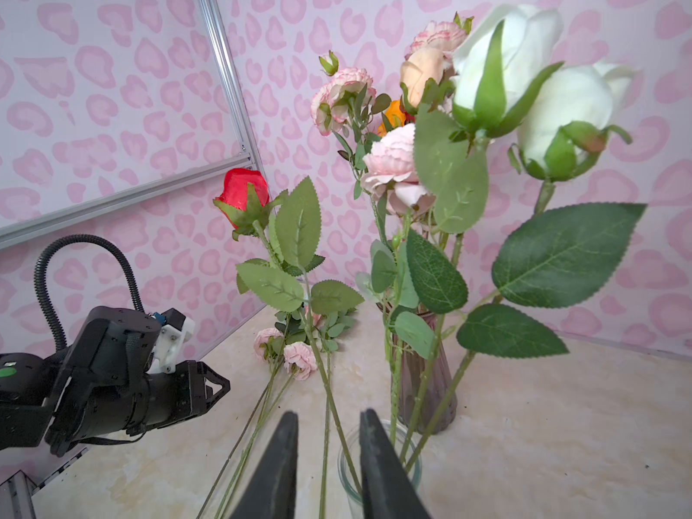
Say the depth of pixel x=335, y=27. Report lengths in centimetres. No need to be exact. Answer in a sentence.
The range from the camera to pixel x=335, y=27 is 60 centimetres.
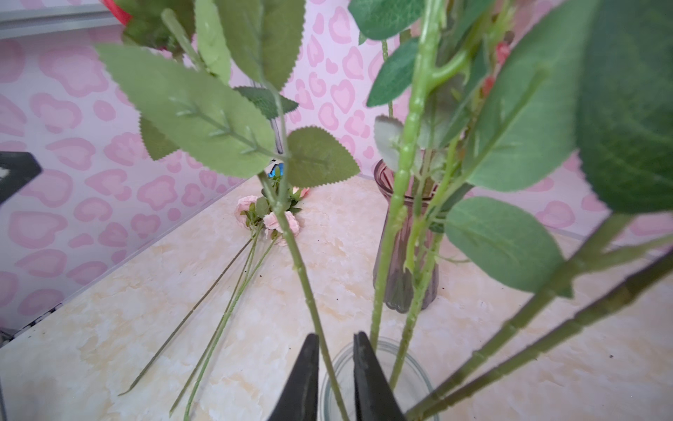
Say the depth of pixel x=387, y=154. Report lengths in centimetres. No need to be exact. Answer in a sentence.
The range from the camera to pixel x=387, y=154 is 12 centimetres.
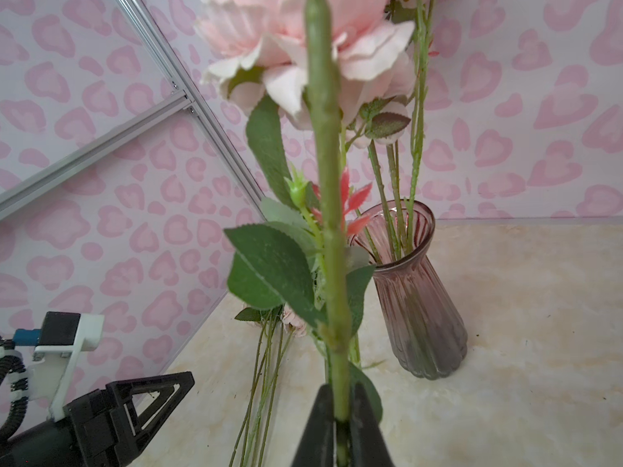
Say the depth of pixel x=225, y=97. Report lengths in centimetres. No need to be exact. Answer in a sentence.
The range from the camera to pixel x=225, y=97 is 11 centimetres.
